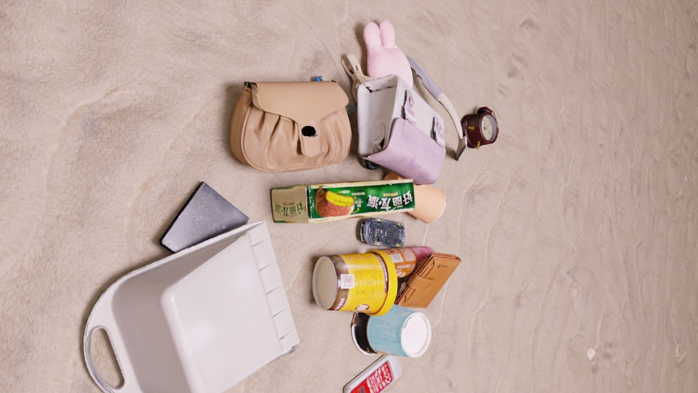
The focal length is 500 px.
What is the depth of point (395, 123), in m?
0.857
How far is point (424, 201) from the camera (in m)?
0.974
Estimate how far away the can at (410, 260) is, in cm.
99.7
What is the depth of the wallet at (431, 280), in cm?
100.2
